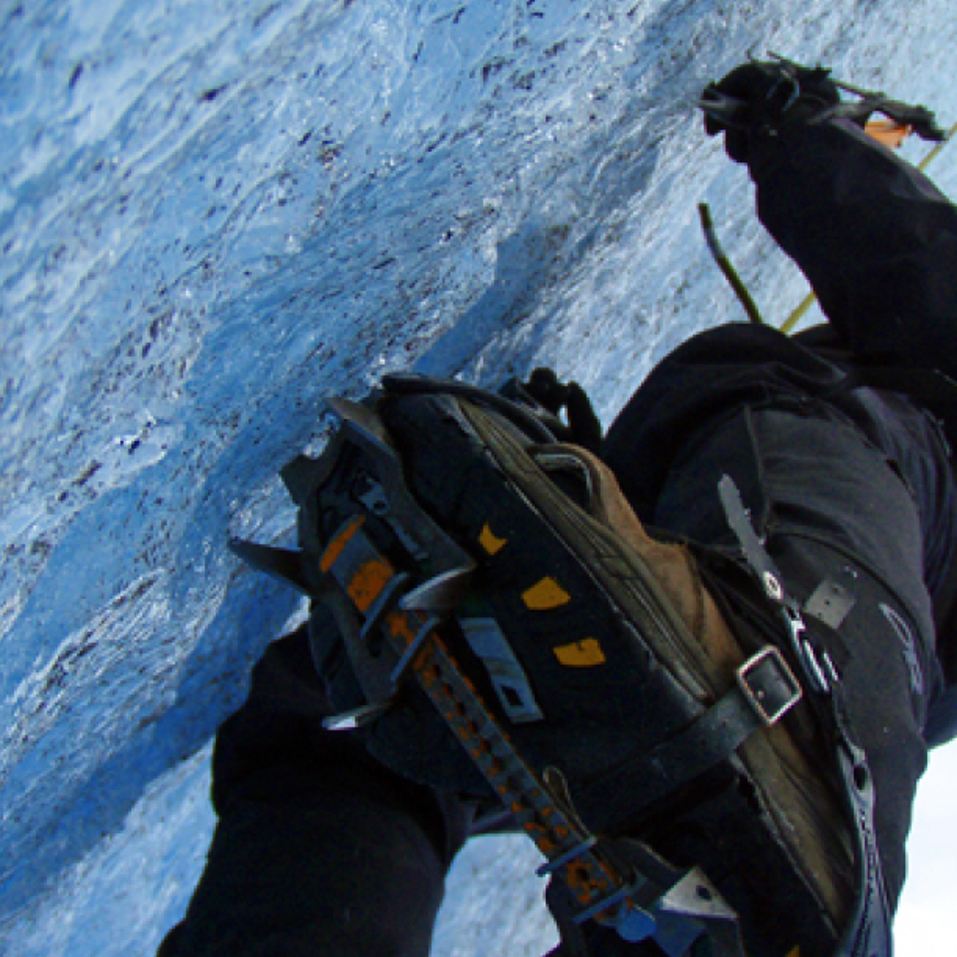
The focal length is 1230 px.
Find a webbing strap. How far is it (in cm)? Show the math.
Position in the image: (679, 757)
Opposite edges: (587, 813), (796, 684)
Span in pixels = √((796 - 587)² + (813 - 684)²) = 246 px
Real span ≈ 12.8 cm
Distance = focal length × real span / span in pixels = 1230 × 12.8 / 246 = 64.0 cm
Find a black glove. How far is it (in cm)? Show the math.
Position in the image: (765, 102)
Opposite edges: (704, 121), (829, 80)
Span in pixels = √((829 - 704)² + (121 - 80)²) = 132 px
Real span ≈ 11.4 cm
Distance = focal length × real span / span in pixels = 1230 × 11.4 / 132 = 106.2 cm
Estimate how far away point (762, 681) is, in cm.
65.4
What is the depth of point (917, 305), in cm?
96.3
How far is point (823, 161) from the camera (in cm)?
103.5
